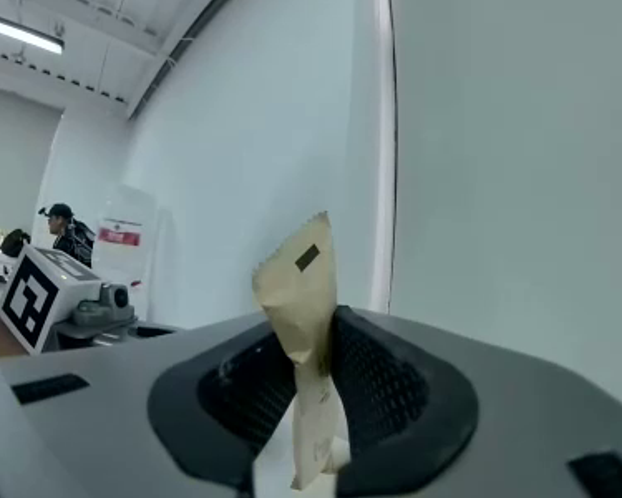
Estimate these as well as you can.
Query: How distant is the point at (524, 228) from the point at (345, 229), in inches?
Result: 12.6 in
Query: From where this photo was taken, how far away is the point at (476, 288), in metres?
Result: 0.413 m
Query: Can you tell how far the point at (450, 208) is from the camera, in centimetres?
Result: 44.7 cm
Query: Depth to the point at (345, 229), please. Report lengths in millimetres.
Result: 437 mm
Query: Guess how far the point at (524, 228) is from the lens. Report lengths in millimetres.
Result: 357 mm
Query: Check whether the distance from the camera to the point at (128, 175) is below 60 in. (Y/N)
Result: N
